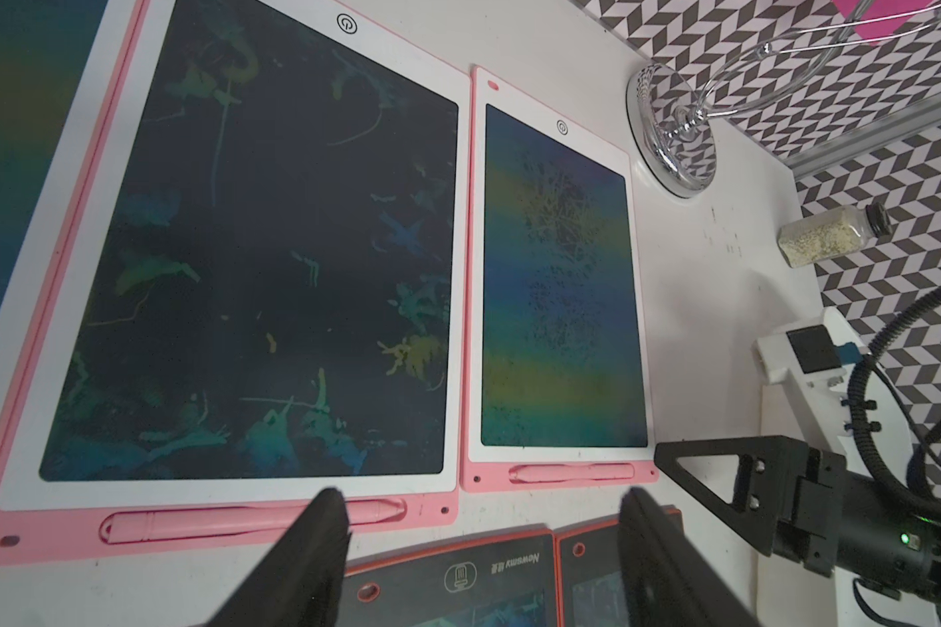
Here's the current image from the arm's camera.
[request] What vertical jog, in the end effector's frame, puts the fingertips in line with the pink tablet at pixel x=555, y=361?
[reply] Move 119 mm down.
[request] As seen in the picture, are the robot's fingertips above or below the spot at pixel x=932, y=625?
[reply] The robot's fingertips appear above the spot at pixel x=932, y=625 in the picture.
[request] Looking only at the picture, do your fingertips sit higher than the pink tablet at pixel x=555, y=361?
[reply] No.
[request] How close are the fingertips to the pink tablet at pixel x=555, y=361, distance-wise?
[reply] Something like 243 mm.
